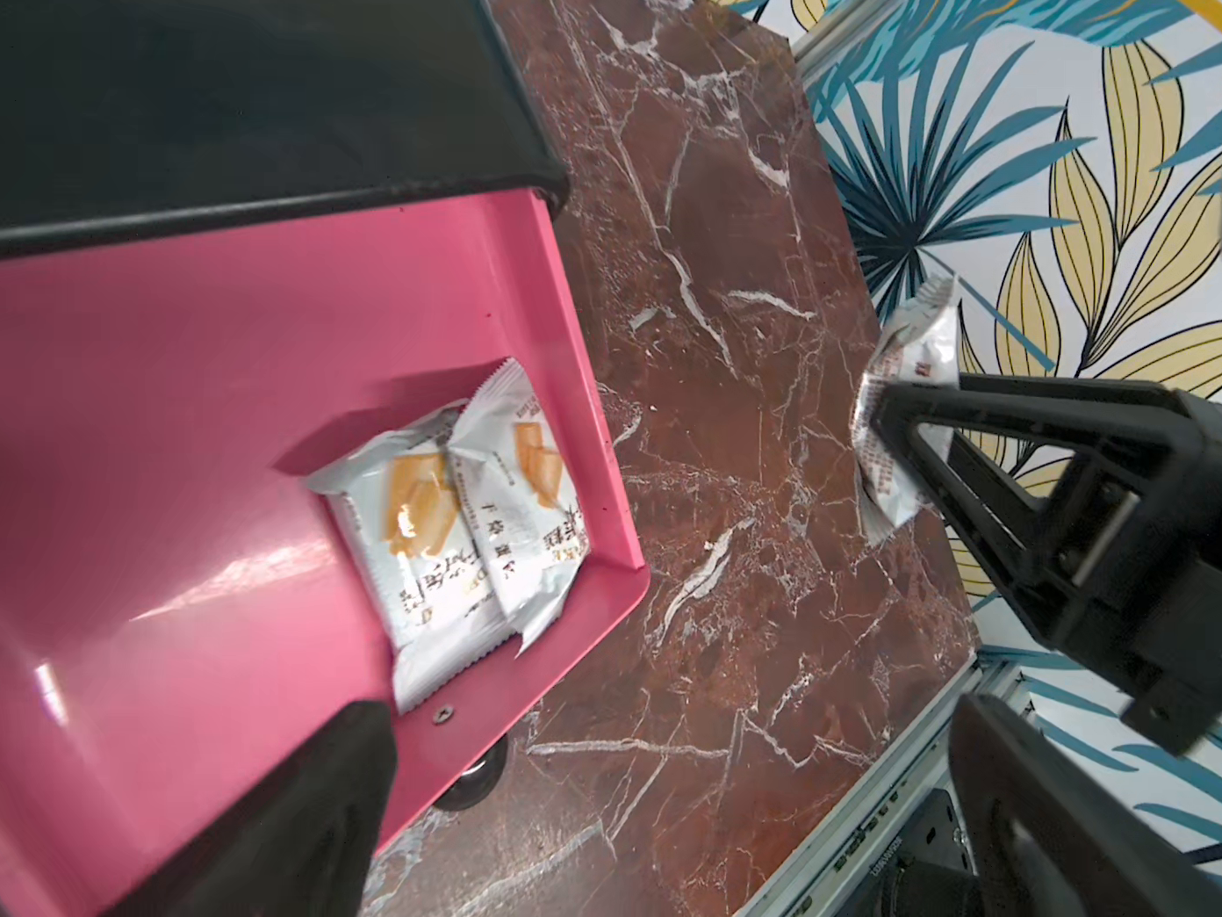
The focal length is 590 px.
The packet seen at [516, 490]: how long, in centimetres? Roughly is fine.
8cm
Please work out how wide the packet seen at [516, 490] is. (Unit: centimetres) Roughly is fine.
4cm
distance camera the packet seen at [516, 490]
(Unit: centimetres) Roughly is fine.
20cm
